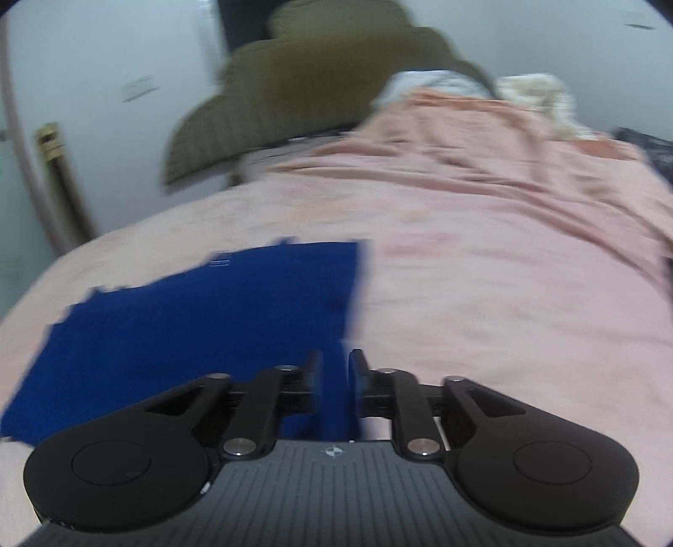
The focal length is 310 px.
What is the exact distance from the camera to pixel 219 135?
1.306 meters

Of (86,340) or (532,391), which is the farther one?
(86,340)

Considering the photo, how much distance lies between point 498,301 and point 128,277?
51.3cm

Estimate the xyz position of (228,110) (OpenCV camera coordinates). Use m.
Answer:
(-0.496, -0.806, 1.261)

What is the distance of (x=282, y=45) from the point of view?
117.9 cm

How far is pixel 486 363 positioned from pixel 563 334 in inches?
2.78

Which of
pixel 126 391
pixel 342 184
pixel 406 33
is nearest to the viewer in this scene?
pixel 126 391

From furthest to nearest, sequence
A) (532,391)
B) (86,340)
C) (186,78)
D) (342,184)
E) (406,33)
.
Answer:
1. (406,33)
2. (186,78)
3. (342,184)
4. (86,340)
5. (532,391)

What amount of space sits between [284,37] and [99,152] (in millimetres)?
1069

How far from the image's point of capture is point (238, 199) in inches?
24.82

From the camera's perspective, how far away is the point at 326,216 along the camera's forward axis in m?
0.428

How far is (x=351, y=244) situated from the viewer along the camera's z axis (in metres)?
0.335

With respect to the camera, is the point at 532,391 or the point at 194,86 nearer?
the point at 532,391

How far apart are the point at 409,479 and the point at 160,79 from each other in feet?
5.504

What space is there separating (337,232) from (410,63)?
162.2 cm

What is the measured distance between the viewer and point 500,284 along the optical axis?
0.245 metres

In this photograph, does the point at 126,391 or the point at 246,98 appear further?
the point at 246,98

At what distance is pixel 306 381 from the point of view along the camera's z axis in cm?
9.4

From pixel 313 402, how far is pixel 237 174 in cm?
135.4

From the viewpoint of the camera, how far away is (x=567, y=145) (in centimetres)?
40.0

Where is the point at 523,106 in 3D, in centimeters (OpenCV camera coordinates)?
(41.0, -37.7, 50.4)

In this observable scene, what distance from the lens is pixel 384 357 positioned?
0.705ft

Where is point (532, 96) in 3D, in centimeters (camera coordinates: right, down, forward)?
(47.9, -44.3, 53.9)
